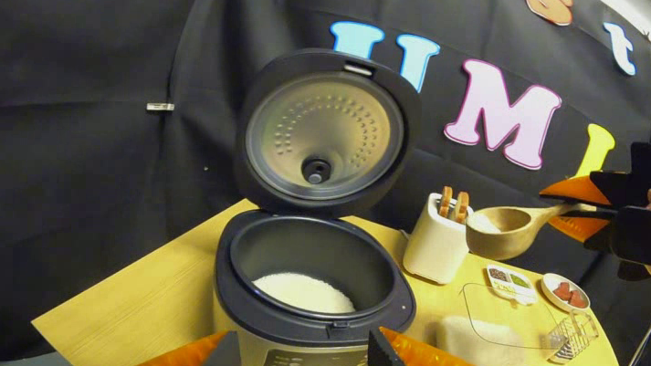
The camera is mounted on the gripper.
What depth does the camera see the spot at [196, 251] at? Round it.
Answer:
Approximately 52 centimeters
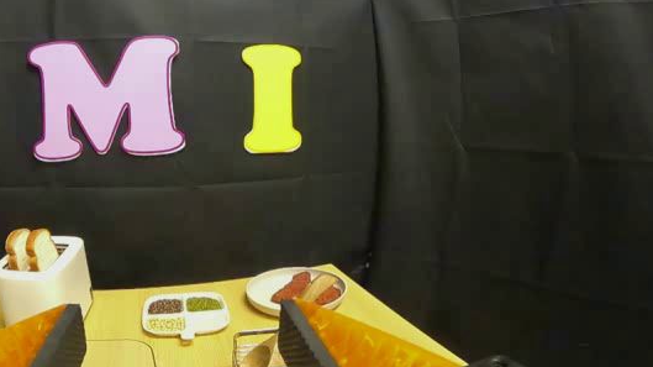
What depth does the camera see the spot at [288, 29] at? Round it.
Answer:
Approximately 102 centimeters
